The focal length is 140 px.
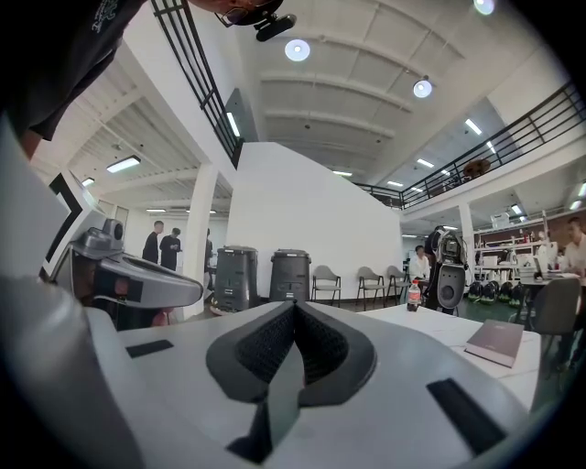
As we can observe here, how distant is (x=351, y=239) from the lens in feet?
9.066

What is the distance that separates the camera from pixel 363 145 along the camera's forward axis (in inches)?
208.66

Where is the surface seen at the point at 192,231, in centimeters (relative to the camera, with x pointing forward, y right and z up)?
(173.2, -145.1, 3.4)

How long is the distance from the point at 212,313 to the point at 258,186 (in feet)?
8.227

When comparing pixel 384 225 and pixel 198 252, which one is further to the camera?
pixel 384 225

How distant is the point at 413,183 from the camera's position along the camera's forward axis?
6144 millimetres

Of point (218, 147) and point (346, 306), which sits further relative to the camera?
point (346, 306)

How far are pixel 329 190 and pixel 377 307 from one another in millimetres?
2593

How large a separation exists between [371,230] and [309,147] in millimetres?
5129

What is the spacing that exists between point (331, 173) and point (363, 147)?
171.00 inches

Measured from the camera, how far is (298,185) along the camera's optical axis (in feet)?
9.366

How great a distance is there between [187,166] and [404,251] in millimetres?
9319

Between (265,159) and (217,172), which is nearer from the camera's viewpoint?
(217,172)

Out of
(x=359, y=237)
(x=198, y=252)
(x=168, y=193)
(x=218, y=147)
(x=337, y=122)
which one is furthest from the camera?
(x=337, y=122)

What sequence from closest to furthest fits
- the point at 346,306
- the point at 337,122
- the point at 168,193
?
1. the point at 346,306
2. the point at 168,193
3. the point at 337,122

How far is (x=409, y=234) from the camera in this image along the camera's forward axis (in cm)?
577.3

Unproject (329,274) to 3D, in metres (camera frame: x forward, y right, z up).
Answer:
(2.542, 0.680, -0.780)

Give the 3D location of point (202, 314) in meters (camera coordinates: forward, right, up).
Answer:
(1.620, -1.314, -1.173)

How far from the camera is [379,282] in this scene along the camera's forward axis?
99.23 inches

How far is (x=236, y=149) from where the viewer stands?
10.037ft

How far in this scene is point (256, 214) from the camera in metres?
2.736

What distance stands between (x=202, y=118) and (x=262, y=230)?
2.149 metres

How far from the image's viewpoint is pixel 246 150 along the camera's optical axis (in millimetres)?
2985
